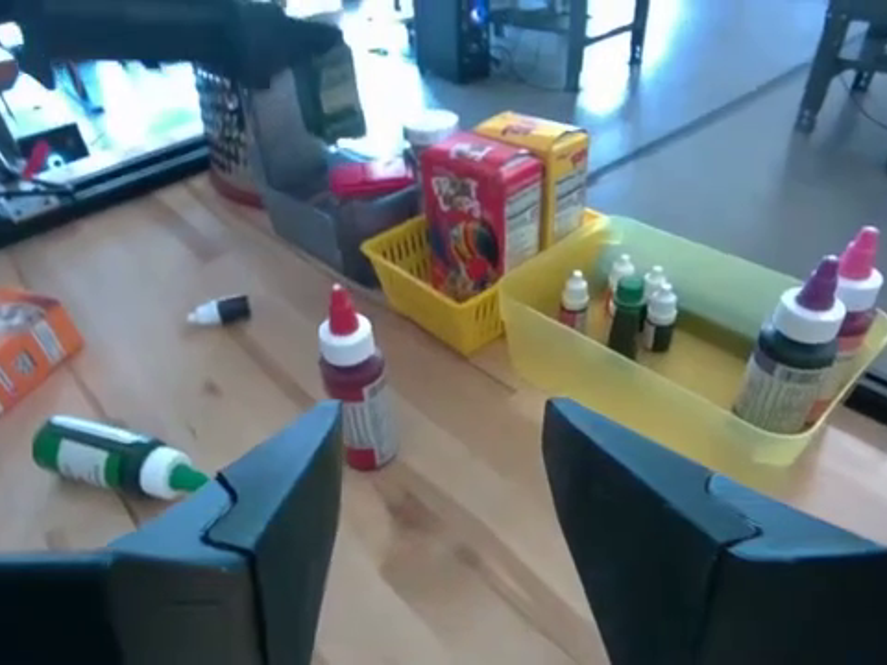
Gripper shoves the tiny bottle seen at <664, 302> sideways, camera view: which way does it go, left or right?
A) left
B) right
B) right
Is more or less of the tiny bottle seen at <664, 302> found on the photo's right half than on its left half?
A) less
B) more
B) more
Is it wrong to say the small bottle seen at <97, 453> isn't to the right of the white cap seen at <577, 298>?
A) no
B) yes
A) no
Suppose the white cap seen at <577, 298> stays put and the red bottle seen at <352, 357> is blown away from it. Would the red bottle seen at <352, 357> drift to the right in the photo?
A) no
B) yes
A) no
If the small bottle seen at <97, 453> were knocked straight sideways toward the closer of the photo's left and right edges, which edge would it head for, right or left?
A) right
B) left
B) left
